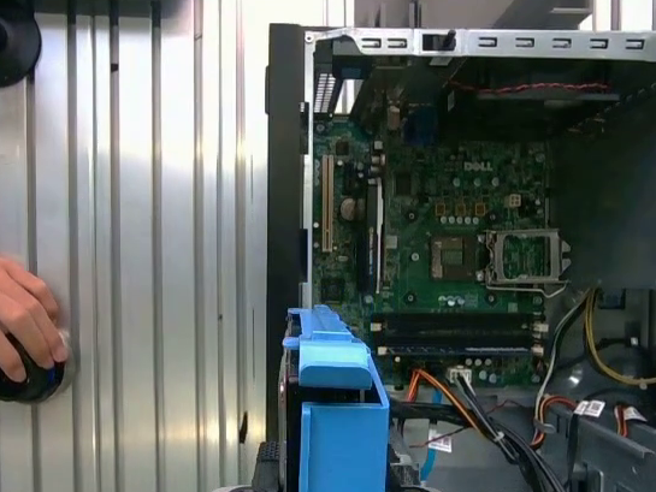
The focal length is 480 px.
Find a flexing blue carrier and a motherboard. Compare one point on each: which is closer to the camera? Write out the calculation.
Flexing blue carrier: at (343, 461), depth ≈ 11.2 cm
Motherboard: at (431, 242), depth ≈ 43.4 cm
Comparison: 11.2 < 43.4
Closer: flexing blue carrier
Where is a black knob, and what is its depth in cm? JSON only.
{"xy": [41, 384], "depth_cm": 41.6}
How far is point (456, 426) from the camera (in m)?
0.40
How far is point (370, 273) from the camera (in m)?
0.37
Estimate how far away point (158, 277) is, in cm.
45.7
